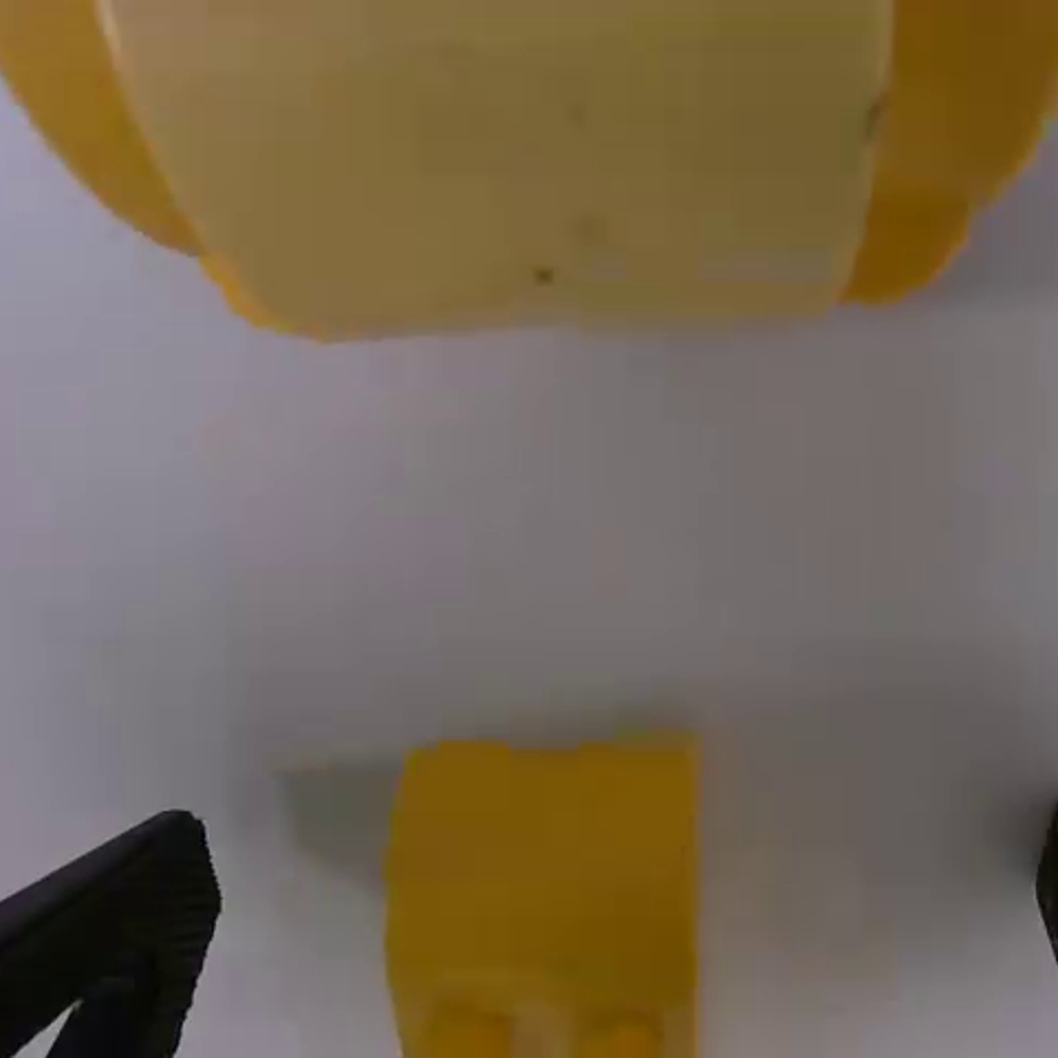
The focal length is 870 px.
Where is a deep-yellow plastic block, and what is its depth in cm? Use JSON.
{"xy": [543, 893], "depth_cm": 8.1}
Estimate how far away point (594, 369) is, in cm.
7.6
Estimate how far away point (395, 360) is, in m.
0.078
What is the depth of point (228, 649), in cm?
9.3
